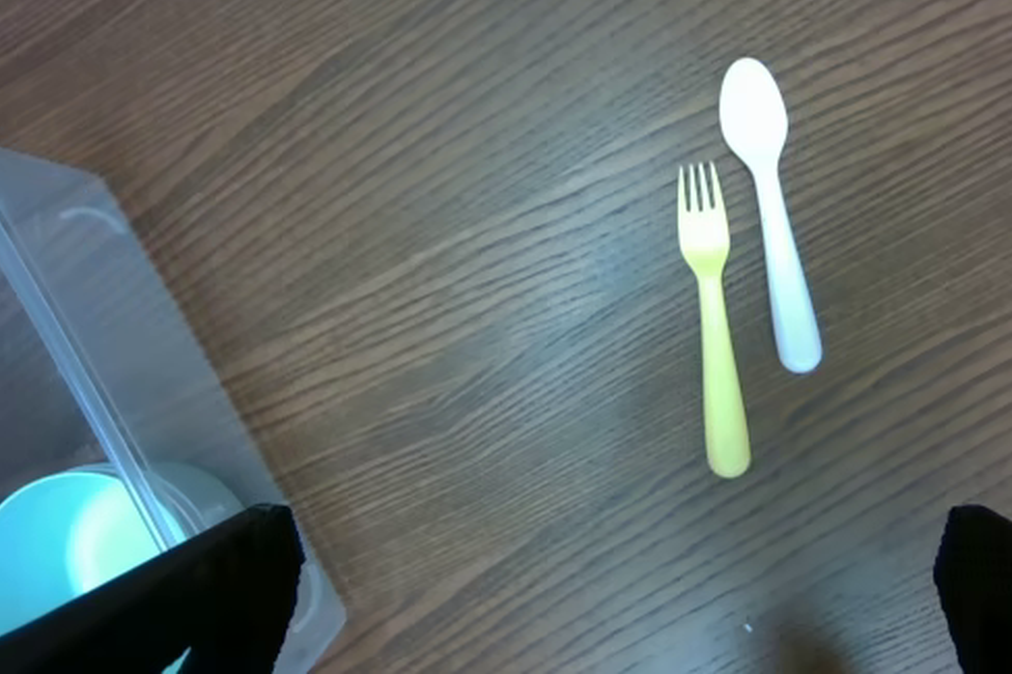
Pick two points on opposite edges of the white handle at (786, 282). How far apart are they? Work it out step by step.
Real size ≈ 10.4 cm
Opposite edges: (764, 172), (804, 371)
Size in pixels = √((804 - 764)² + (371 - 172)²) = 203 px
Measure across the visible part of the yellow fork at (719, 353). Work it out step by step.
Real size ≈ 16.2 cm
Opposite edges: (695, 167), (735, 475)
Size in pixels = √((735 - 695)² + (475 - 167)²) = 311 px
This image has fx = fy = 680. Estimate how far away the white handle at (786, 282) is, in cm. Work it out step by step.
Depth = focal length · real size / size in pixels = 680 · 10.4 / 203 = 34.8 cm
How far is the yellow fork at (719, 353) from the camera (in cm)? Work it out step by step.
Depth = focal length · real size / size in pixels = 680 · 16.2 / 311 = 35.4 cm
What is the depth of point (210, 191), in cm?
37.7
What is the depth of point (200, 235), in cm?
37.8
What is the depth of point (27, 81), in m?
0.386
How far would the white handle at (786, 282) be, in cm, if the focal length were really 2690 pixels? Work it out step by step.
Depth = focal length · real size / size in pixels = 2690 · 10.4 / 203 = 137.8 cm
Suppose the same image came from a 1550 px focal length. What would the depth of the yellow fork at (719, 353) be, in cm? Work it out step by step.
Depth = focal length · real size / size in pixels = 1550 · 16.2 / 311 = 80.7 cm
